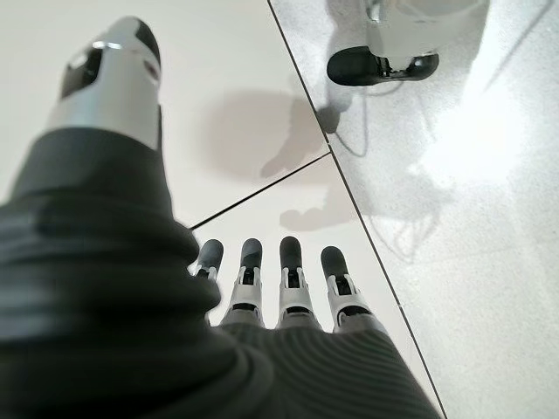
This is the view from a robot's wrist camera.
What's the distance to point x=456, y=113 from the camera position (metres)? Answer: 0.484 m
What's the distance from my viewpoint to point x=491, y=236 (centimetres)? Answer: 49.9 cm
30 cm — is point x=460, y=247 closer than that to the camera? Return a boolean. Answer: False
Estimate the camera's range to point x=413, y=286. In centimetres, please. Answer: 59.8 cm
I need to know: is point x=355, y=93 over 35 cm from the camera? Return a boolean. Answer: True
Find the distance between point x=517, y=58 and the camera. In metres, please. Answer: 0.419 m
